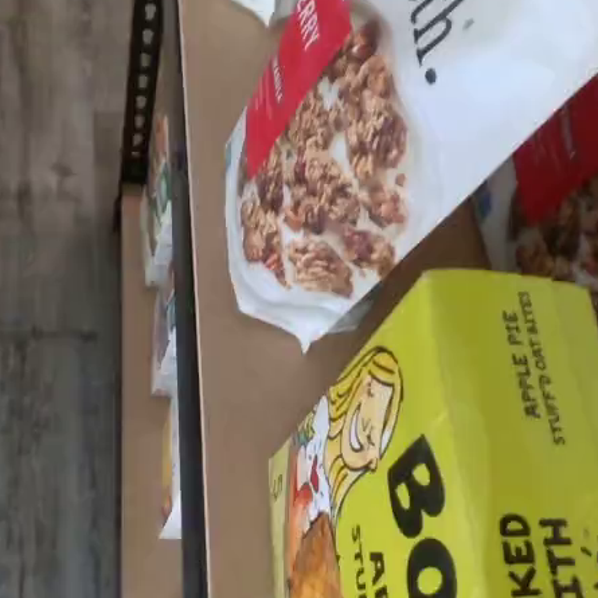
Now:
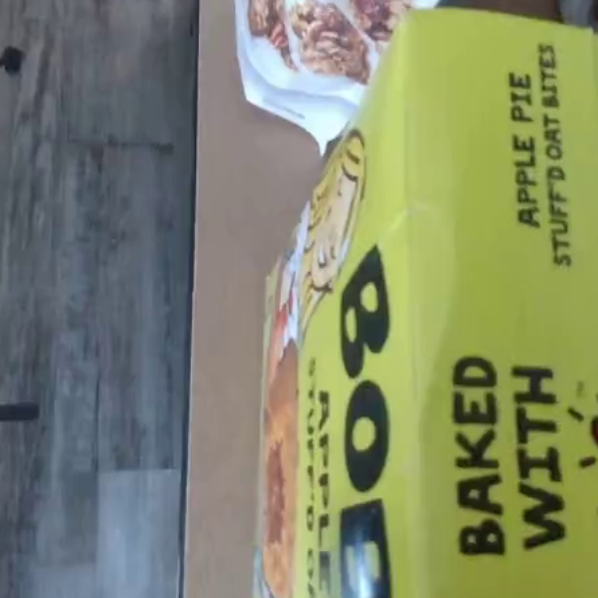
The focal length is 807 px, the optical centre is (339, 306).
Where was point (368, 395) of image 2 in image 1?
[428, 550]
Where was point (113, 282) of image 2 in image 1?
[37, 472]
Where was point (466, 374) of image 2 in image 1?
[509, 527]
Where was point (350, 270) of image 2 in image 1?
[395, 454]
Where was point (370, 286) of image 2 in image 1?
[421, 466]
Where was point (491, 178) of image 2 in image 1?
[502, 385]
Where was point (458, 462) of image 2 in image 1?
[513, 593]
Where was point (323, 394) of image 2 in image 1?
[375, 554]
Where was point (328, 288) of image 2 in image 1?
[369, 468]
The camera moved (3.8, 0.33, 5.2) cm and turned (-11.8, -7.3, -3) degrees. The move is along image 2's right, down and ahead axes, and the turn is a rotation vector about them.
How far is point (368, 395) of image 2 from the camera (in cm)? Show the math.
Match in image 1: (428, 550)
Lens distortion: small
With the camera's turn undone = (428, 550) rotated by (11.8, 7.3, 3) degrees = (520, 387)
Disparity in x = 520 - 368 = 152 px
Pixels from centre = 520 - 339 = 181 px
Depth = (focal length × move right - pixels from centre × move ahead) / disparity = (807 × 3.8 - 181 × 5.2) / 152 = (3066.6 - 941.2) / 152 = 2125.4 / 152 = 14.0 cm
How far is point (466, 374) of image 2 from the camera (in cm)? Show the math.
Match in image 1: (509, 527)
Lens distortion: small
With the camera's turn undone = (509, 527) rotated by (11.8, 7.3, 3) degrees = (604, 371)
Disparity in x = 604 - 466 = 138 px
Pixels from centre = 604 - 339 = 265 px
Depth = (focal length × move right - pixels from centre × move ahead) / disparity = (807 × 3.8 - 265 × 5.2) / 138 = (3066.6 - 1378) / 138 = 1688.6 / 138 = 12.2 cm
